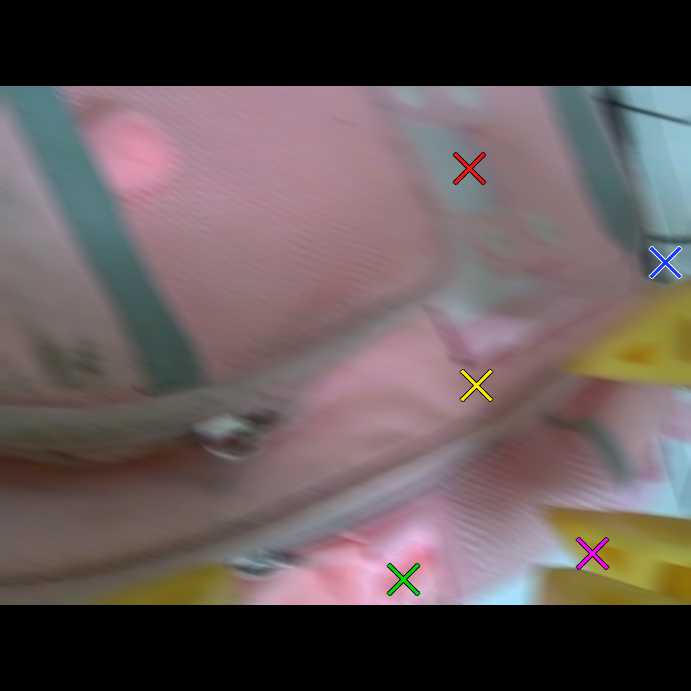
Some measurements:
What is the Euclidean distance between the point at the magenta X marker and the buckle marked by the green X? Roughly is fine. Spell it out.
two inches
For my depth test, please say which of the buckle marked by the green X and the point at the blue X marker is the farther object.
the point at the blue X marker
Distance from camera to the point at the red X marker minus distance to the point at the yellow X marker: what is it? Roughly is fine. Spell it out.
two inches
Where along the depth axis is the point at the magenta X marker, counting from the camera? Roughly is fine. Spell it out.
five inches
